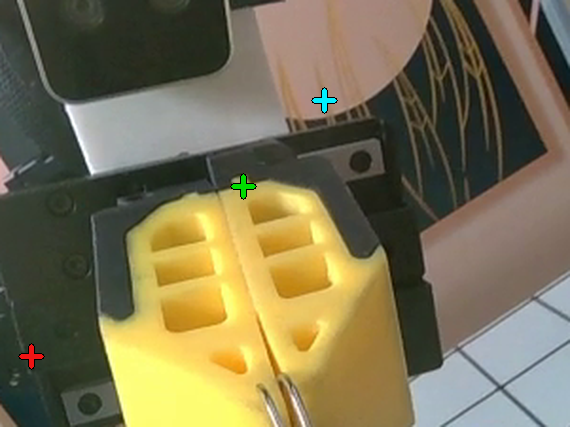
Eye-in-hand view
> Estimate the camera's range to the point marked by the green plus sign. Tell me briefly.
It's about 16.1 cm away.
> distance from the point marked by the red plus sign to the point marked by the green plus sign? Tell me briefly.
Around 6.7 cm.
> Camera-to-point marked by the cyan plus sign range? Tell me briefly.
79.5 cm from the camera.
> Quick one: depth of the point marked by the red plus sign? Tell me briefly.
Roughly 17.8 cm from the viewpoint.
